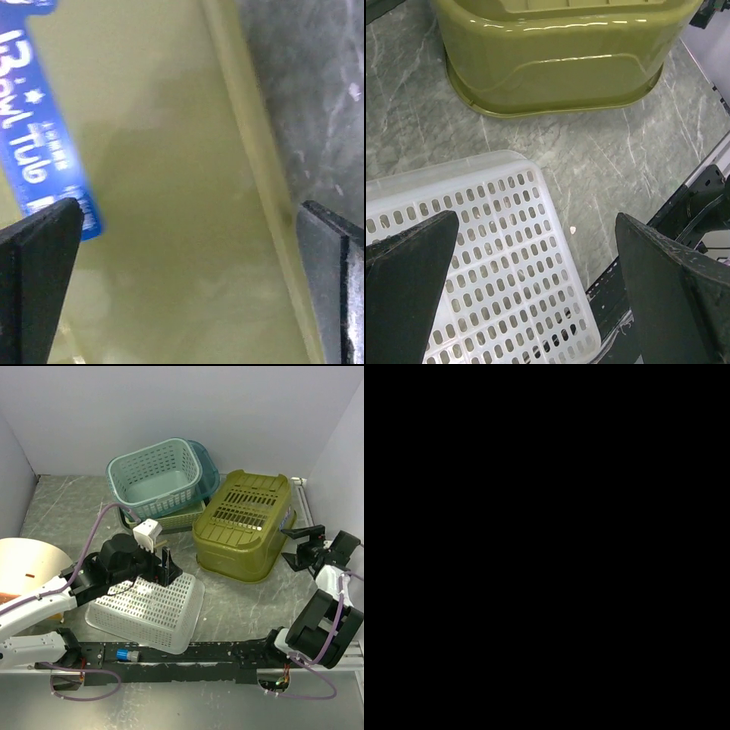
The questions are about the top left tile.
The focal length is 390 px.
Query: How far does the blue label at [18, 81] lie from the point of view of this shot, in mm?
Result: 143 millimetres
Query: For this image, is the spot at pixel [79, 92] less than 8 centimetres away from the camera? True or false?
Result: false
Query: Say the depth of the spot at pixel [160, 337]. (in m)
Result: 0.162 metres
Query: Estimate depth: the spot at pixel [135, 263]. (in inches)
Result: 6.2 inches
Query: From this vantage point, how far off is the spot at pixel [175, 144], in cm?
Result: 14.5 centimetres
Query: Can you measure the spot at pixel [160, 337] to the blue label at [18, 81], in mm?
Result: 114 millimetres
